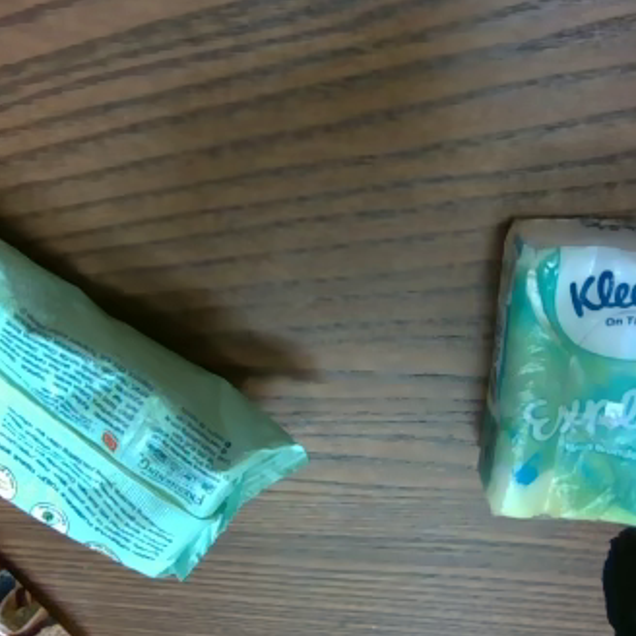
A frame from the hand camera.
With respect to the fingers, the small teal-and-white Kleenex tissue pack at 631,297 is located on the right.
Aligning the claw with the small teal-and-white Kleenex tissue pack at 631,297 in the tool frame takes 70 mm to the right and 21 mm up.
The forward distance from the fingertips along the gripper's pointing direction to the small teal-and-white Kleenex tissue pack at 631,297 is 53 mm.
